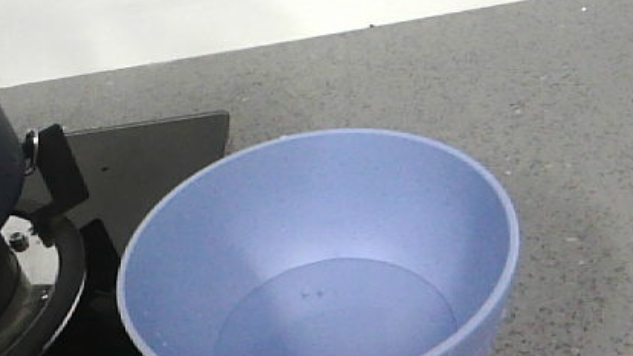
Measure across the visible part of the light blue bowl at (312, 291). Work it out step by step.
True span ≈ 13.8 cm
Edges: (118, 290), (508, 290)
Span in the image = 508 - 118 = 390 px
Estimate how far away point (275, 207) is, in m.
0.35
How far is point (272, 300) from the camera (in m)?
0.35
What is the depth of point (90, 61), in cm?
59.4
